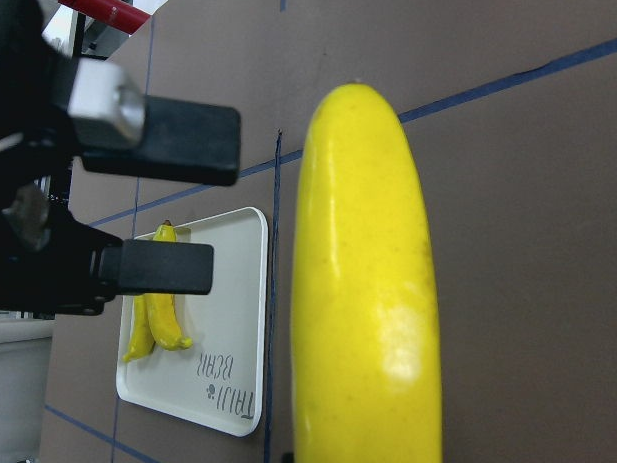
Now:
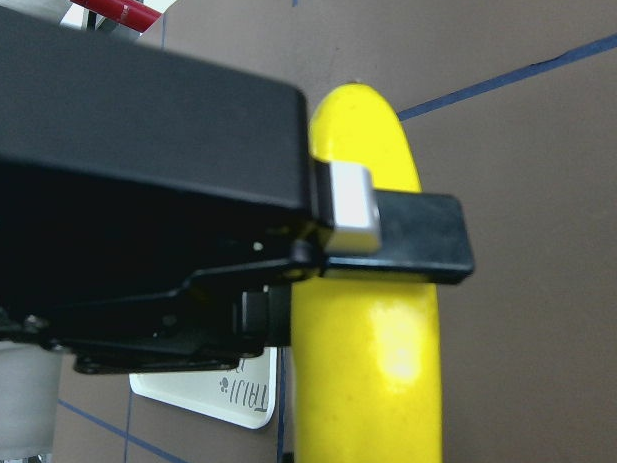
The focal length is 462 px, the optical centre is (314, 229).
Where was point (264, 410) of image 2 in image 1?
[250, 417]
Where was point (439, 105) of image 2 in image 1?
[425, 113]
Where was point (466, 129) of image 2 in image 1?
[451, 137]
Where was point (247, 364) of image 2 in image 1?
[234, 371]
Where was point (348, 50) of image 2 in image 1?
[335, 56]
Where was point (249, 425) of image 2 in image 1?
[235, 433]
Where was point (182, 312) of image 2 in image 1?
moved
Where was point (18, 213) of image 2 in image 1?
out of view
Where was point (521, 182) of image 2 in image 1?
[505, 191]
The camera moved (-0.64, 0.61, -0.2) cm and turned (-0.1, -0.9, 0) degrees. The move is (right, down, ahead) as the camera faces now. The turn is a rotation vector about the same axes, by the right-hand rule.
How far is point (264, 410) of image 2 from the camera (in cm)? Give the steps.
In image 1: (250, 417)
Lens distortion: small
Corrected for the turn = (250, 417) rotated by (0.1, 0.9, 0) degrees = (257, 416)
Shift in x = 257 - 264 = -7 px, too small to triangulate
Depth by eye ~ 52.6 cm
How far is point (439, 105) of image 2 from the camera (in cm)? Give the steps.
In image 1: (425, 113)
Lens distortion: small
Corrected for the turn = (425, 113) rotated by (0.1, 0.9, 0) degrees = (433, 112)
Shift in y = 112 - 105 = 7 px, too small to triangulate
Depth by eye ~ 41.7 cm
